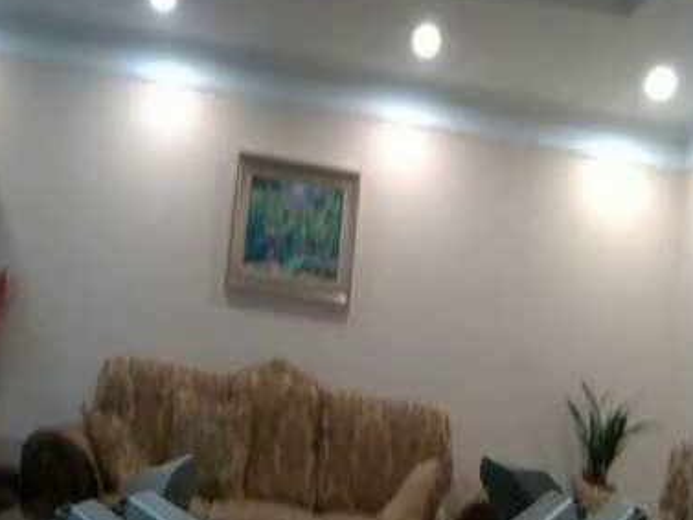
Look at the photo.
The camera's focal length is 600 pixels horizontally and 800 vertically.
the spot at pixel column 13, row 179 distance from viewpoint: 3.62 metres.
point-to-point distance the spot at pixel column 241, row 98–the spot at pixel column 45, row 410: 1.89 metres.
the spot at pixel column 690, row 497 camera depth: 2.56 metres.
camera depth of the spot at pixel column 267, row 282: 3.74 metres.
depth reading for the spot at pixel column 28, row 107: 3.68 metres.
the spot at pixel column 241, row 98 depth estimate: 3.86 metres.
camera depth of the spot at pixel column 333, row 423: 3.39 metres.
